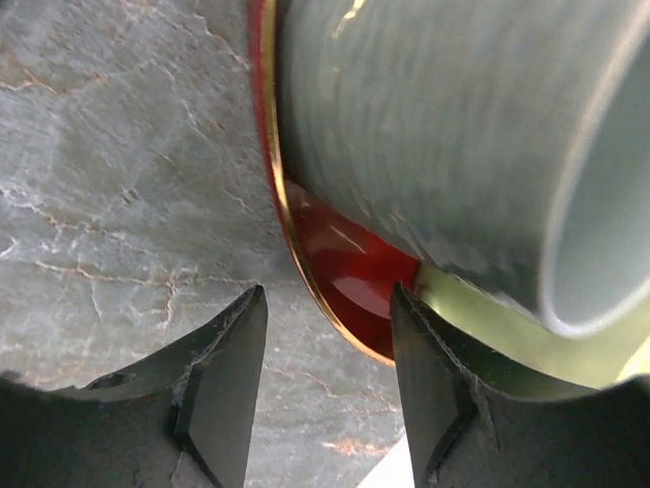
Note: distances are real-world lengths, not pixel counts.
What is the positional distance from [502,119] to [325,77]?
0.042 metres

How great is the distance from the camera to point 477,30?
67 mm

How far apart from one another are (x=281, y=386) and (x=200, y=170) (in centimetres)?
10.4

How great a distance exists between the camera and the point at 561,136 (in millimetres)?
60

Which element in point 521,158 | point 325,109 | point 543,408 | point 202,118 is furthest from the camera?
point 202,118

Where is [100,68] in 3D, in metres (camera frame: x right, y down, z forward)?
(-0.051, -0.040, 0.102)

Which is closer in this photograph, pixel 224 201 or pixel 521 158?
pixel 521 158

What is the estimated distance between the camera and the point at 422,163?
3.15 inches

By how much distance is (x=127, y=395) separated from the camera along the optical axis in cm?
6.1

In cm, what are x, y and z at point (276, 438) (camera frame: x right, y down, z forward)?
(-2.2, 9.0, 20.5)

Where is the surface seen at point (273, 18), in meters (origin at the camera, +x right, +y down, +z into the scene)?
(-0.011, -0.047, 0.093)

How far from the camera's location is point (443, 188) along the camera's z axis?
3.07 inches

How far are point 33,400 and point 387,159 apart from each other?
0.223 ft

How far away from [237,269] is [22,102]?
74 mm

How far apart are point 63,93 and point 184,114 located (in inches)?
1.08

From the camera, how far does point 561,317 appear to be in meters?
0.087

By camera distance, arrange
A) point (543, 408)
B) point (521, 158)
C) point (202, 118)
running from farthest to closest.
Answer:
point (202, 118), point (521, 158), point (543, 408)

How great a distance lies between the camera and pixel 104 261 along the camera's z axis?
123 millimetres

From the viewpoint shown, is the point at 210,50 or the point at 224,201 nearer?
the point at 210,50

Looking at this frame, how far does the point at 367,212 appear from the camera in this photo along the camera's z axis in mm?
107

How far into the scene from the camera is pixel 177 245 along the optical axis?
0.435 feet
